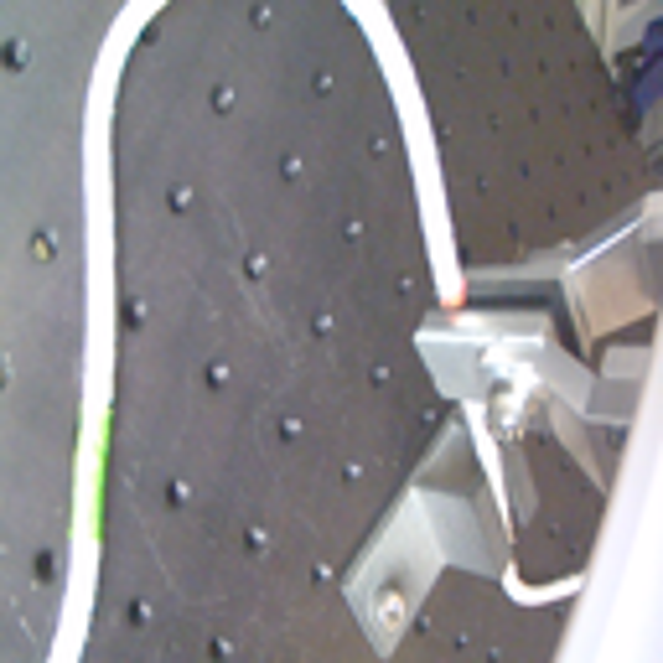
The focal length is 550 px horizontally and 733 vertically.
estimated 3D distance, pixel column 178, row 163 to pixel column 292, row 370 (cm) = 5.7
further back: pixel column 292, row 370 or pixel column 385, row 95 = pixel column 385, row 95
sensor-to-pixel column 261, row 303 distance (cm) = 16.1
pixel column 90, row 75 camera distance (cm) = 13.3
depth of pixel column 152, row 121 (cm) = 14.4
sensor-to-pixel column 178, row 163 distance (cm) = 14.8
pixel column 95, row 44 camera distance (cm) = 13.4
